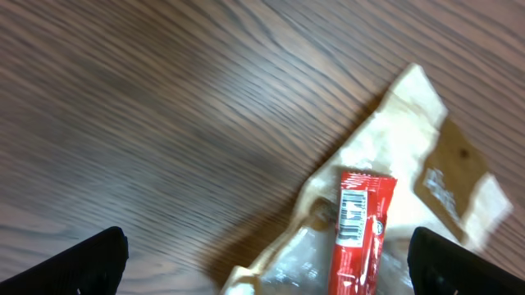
<question>Is the white barcode near x=353, y=209 small enough across to fit a 0.04 m opening? Return a boolean.</question>
<answer>true</answer>
<question>What's the camera depth reading for the white barcode near x=353, y=209? Use a full sentence.</question>
<answer>From the viewpoint of this photo, the white barcode near x=353, y=209 is 0.15 m away.</answer>
